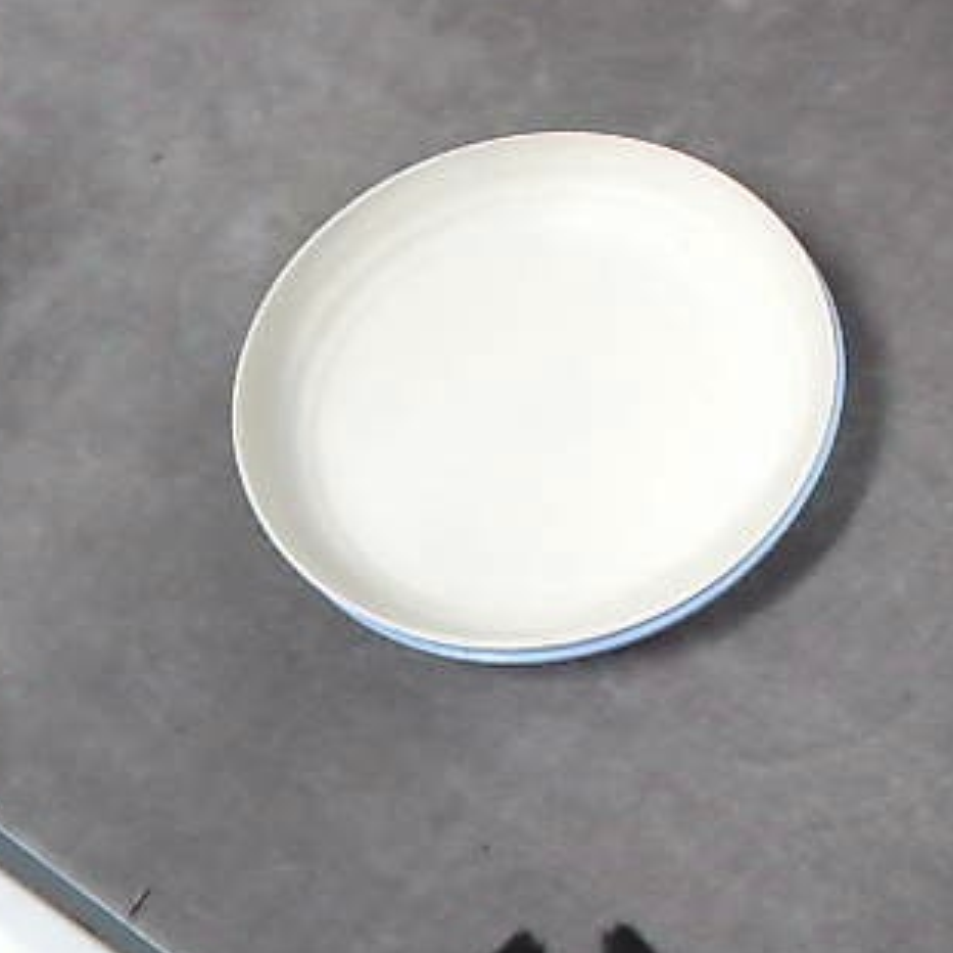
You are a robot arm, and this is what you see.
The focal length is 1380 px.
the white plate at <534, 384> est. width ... 21.0 centimetres
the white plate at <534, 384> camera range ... 48.3 centimetres
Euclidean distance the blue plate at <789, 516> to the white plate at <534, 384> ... 11.0 centimetres
